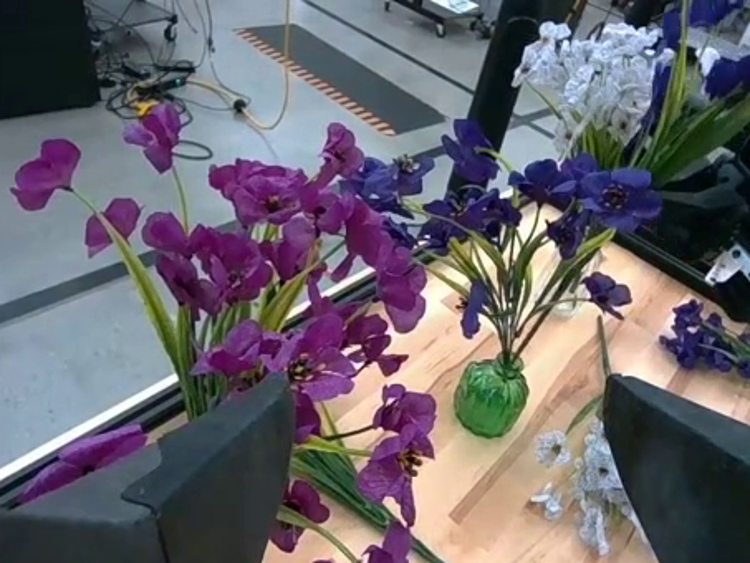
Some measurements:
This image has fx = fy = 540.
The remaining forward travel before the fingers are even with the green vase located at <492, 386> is thirty-five centimetres.
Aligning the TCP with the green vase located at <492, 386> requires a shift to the right.
